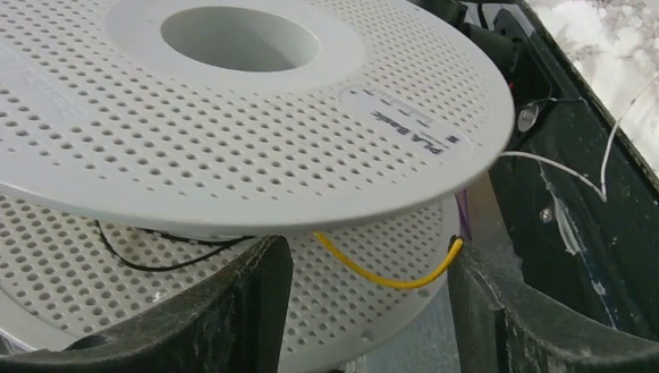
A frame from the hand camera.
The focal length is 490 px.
nearest pick (the surface at (652, 31), the surface at (341, 314)) ... the surface at (341, 314)
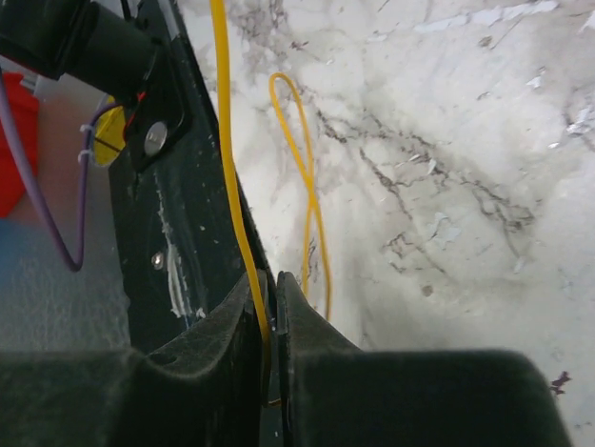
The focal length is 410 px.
nearest pick (the surface at (319, 25), the surface at (569, 324)) ... the surface at (569, 324)
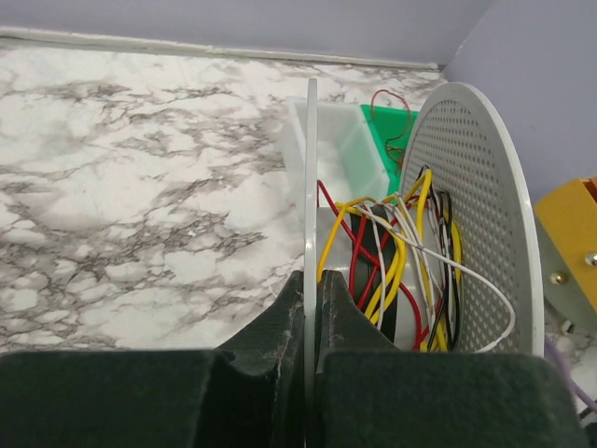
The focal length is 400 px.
nearest pick (the surface at (532, 148), the surface at (191, 212)) ... the surface at (191, 212)
